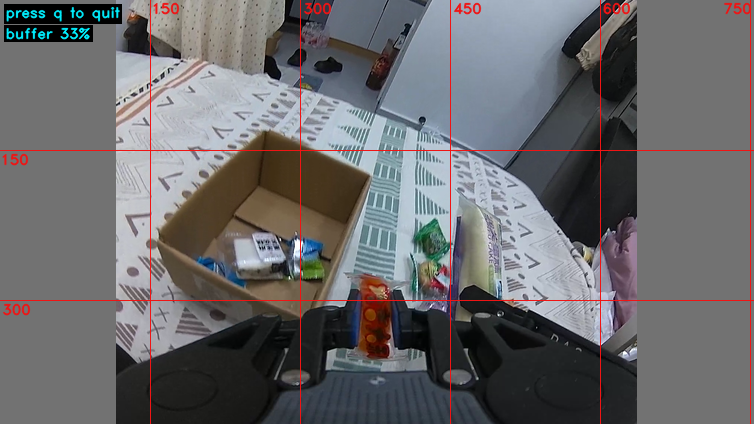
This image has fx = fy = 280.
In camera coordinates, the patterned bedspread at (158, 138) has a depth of 372 mm.
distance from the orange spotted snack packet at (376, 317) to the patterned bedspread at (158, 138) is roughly 502 mm
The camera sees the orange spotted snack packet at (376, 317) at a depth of 127 mm.
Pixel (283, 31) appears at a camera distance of 2272 mm.
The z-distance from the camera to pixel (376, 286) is 136 mm.
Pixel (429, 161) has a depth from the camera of 599 mm.
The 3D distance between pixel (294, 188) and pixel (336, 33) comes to 2602 mm.
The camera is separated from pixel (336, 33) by 2294 mm.
